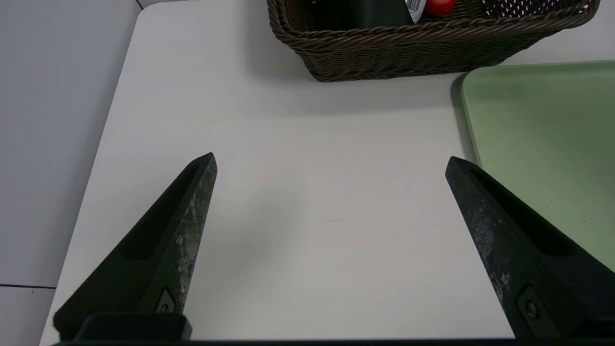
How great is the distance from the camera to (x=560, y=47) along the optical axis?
37.7cm

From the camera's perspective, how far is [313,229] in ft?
1.010

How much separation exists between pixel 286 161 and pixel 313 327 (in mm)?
167

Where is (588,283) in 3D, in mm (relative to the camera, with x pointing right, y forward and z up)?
(61, 67, -24)

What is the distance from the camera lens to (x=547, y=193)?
303 mm

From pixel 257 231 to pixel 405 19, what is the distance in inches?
10.06

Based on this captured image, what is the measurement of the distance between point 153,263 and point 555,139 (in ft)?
1.302

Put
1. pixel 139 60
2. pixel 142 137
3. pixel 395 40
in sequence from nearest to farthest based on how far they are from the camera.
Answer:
1. pixel 395 40
2. pixel 142 137
3. pixel 139 60

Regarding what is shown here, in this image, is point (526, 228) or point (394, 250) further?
point (394, 250)

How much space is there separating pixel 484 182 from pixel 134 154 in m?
0.368

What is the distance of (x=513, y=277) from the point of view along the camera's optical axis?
8.3cm

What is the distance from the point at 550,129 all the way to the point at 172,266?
395 mm

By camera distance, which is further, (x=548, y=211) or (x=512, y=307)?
(x=548, y=211)

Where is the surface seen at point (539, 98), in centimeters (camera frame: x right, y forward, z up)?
(26.3, 34.6, 8.7)

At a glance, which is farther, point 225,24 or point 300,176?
point 225,24

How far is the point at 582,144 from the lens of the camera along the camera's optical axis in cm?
32.1

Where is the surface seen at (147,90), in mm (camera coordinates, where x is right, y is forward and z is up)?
(-206, 398, 110)

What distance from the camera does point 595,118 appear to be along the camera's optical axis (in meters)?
0.331

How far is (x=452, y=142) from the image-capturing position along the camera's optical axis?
33.5cm

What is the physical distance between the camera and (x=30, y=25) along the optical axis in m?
0.294

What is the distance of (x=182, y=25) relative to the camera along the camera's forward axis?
443mm

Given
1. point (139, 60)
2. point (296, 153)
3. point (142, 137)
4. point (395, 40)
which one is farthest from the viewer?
point (139, 60)

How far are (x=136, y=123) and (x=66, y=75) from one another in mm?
82
